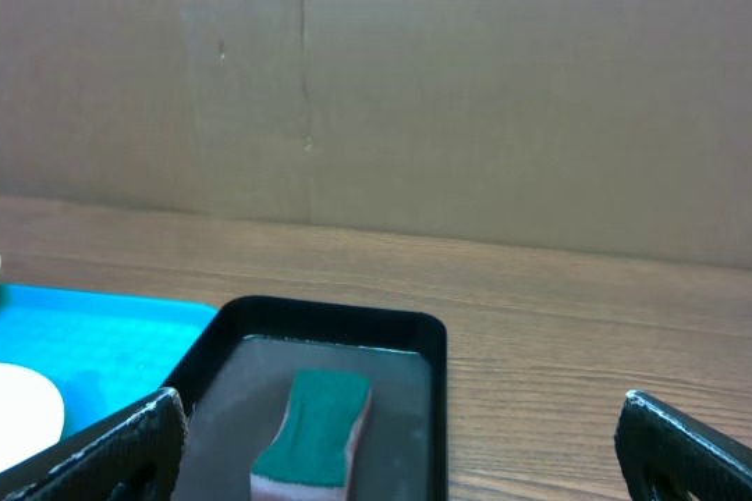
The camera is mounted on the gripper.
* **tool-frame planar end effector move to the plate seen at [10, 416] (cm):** left 26.0; down 15.5
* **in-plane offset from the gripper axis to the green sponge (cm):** left 5.4; down 14.6
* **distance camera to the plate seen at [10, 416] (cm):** 29.9
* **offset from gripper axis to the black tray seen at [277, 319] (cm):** left 10.7; down 14.8
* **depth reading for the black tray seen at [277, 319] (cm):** 39.3
